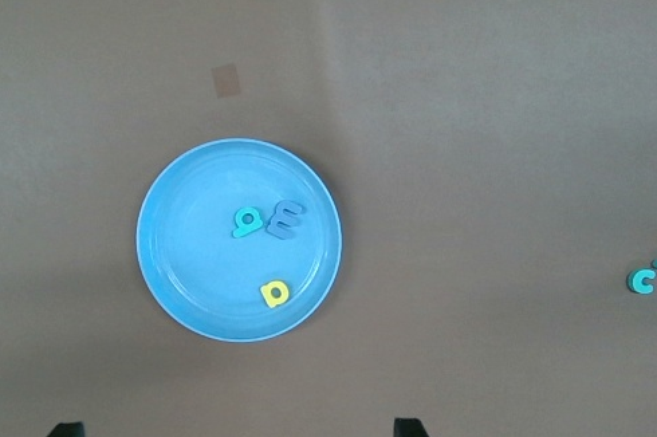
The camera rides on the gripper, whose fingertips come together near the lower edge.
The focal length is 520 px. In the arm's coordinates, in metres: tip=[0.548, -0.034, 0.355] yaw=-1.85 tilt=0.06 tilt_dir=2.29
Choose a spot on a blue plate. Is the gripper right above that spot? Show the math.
Blue plate: at (207, 274)
Going straight down, the gripper lands at: (276, 246)
Error right in the picture: about -0.070 m
Error up in the picture: about -0.026 m
Picture right, in the arm's axes = (cos(yaw), sin(yaw)) = (cos(-1.85), sin(-1.85)) = (-0.276, -0.961)
Picture up, in the arm's axes = (-sin(yaw), cos(yaw)) = (0.961, -0.276)
Move = error right * picture right + error up * picture up = -0.070 * (-0.276, -0.961) + (-0.026) * (0.961, -0.276) = (-0.006, 0.074) m
Goal = tip + move = (0.548, -0.034) + (-0.006, 0.074) = (0.542, 0.040) m
Distance to move = sqrt((-0.006)^2 + 0.074^2) = 0.074 m
Lined up (within 0.02 m)? 0.074 >= 0.02, so no
